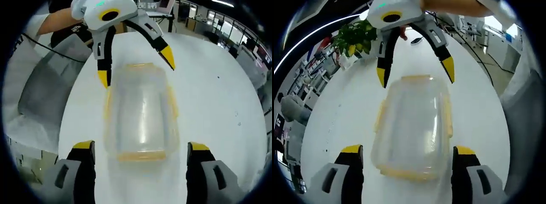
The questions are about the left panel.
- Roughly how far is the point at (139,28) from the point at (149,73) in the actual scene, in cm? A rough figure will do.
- 17 cm.
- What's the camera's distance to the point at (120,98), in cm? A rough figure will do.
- 23 cm.
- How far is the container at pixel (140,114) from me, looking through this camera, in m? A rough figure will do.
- 0.21 m.
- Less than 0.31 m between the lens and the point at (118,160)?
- Yes.
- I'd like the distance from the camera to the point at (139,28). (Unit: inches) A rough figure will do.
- 4 in.
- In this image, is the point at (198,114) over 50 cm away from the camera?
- No.
